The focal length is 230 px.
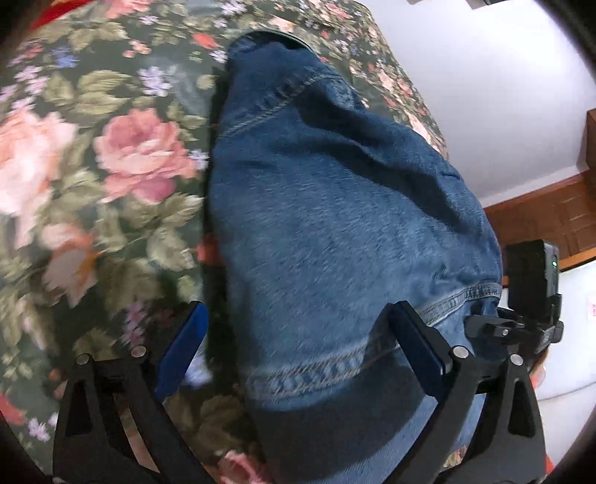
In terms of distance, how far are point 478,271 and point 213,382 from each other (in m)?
0.203

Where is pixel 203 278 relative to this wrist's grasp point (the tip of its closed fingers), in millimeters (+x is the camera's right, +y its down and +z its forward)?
(-60, -11, 3)

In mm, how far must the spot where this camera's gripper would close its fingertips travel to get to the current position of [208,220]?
76

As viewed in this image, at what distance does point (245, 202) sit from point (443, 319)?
0.444 feet

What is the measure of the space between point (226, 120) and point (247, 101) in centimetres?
1.7

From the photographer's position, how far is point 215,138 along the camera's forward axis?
0.140m

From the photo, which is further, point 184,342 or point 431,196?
point 431,196

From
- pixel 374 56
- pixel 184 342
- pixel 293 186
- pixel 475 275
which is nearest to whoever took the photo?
pixel 184 342

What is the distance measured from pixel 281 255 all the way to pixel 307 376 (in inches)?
2.17

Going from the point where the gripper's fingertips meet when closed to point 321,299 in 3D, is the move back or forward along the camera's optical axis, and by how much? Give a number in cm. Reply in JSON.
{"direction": "back", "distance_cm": 3.5}

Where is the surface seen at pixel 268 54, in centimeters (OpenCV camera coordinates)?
(-2.0, -12.0, 11.1)

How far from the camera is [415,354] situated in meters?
0.078

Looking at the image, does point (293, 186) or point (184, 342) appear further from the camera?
point (293, 186)

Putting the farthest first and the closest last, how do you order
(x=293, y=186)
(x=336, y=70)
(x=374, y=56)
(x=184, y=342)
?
(x=374, y=56), (x=336, y=70), (x=293, y=186), (x=184, y=342)

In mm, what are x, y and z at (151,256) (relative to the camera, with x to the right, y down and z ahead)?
(-82, 9, 108)

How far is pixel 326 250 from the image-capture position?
10.3 centimetres

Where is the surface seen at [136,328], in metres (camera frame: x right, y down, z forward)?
(-0.086, 0.046, 0.092)

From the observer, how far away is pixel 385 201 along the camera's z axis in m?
0.120

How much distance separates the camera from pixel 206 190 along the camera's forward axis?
0.137m

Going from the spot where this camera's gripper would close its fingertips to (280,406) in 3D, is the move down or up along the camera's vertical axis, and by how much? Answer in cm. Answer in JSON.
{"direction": "down", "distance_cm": 3.9}

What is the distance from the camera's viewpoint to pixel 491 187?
157.7 cm

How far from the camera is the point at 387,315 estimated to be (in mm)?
102

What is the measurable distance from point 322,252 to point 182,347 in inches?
2.91

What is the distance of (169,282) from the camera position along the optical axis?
0.382 feet

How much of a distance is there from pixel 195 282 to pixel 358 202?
0.106m

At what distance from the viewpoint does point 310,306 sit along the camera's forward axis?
3.69 inches

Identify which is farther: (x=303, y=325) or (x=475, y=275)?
(x=475, y=275)
